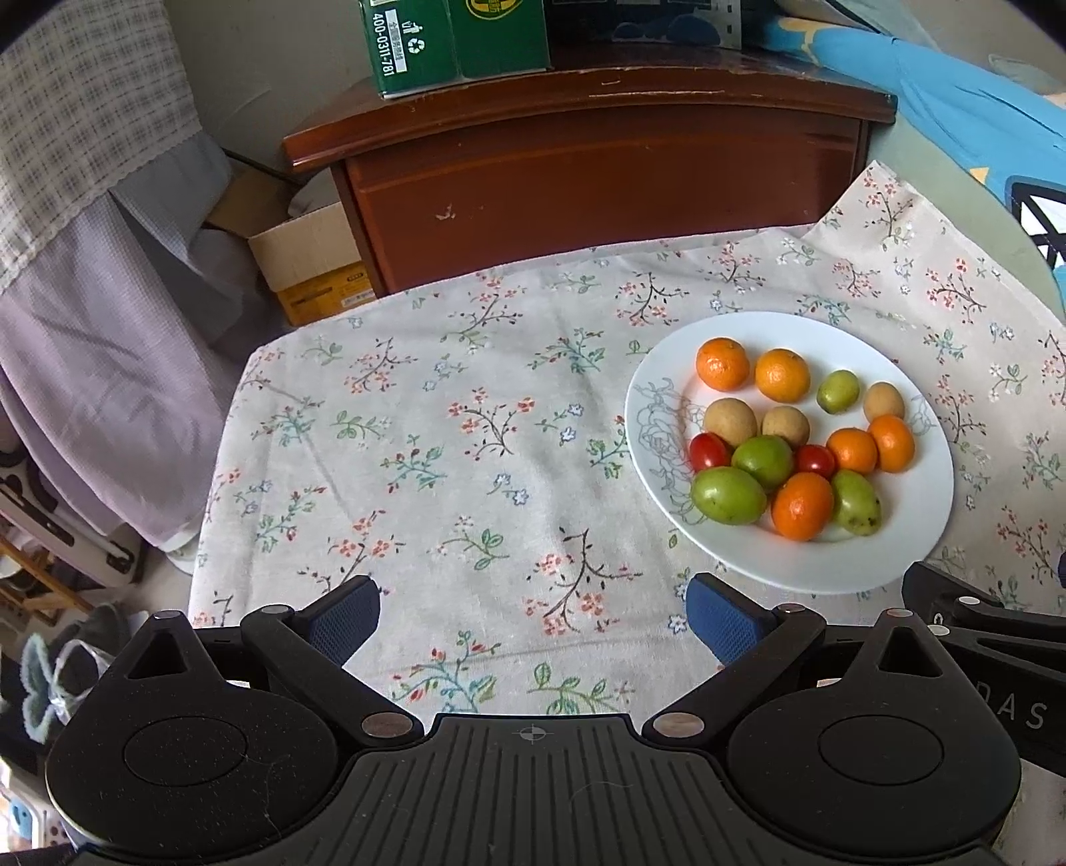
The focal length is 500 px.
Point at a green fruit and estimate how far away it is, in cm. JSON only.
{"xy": [727, 494], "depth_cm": 21.0}
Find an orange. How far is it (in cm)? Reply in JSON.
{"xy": [783, 377], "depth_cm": 25.9}
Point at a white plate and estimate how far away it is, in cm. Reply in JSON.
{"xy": [667, 398], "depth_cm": 27.9}
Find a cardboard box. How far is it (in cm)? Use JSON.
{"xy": [424, 43], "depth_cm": 22.6}
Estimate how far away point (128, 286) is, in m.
0.335
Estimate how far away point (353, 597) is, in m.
0.126
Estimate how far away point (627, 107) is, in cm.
28.3
